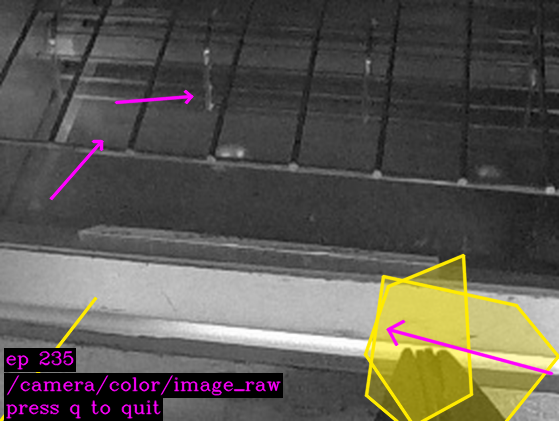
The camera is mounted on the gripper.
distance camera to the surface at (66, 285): 0.143 meters.
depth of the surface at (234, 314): 0.141 meters.
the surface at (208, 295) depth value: 0.141 meters.
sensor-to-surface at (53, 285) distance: 0.143 meters.
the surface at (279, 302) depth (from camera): 0.140 meters.
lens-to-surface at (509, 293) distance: 0.135 meters.
